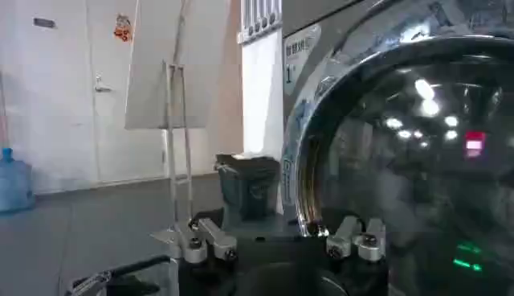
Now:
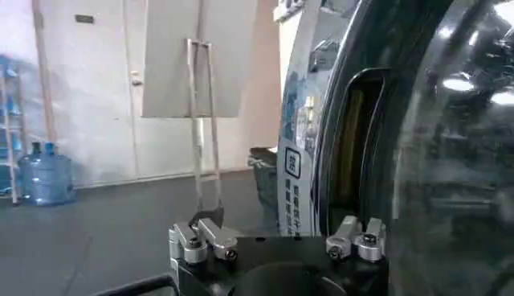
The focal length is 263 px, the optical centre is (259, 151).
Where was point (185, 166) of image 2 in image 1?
[149, 170]
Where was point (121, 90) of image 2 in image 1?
[83, 96]
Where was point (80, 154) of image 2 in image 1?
[38, 160]
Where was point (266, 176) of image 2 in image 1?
[231, 180]
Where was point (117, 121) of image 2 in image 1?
[79, 127]
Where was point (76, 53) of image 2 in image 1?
[35, 57]
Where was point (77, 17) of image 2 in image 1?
[36, 20]
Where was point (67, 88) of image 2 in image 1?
[24, 92]
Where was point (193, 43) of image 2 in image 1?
[171, 66]
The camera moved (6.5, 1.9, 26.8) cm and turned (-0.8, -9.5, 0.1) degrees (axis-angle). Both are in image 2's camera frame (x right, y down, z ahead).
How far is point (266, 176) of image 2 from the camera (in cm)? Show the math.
In image 1: (231, 180)
Lens distortion: small
Corrected for the turn = (231, 180) rotated by (0.8, 9.5, -0.1) degrees = (275, 176)
Shift in x = 275 - 266 = 9 px, too small to triangulate
Depth by eye ≈ 162.6 cm
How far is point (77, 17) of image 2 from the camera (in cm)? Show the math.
In image 1: (36, 20)
Lens distortion: small
Corrected for the turn = (36, 20) rotated by (0.8, 9.5, -0.1) degrees = (101, 31)
Shift in x = 101 - 77 = 24 px
Pixels from centre = 101 - 259 = -158 px
Depth = (focal length * move right - pixels from centre * move ahead) / shift = (263 * 6.5 - (-158) * 26.8) / 24 = (1709.5 - (-4234.4)) / 24 = 5943.9 / 24 = 247.7 cm
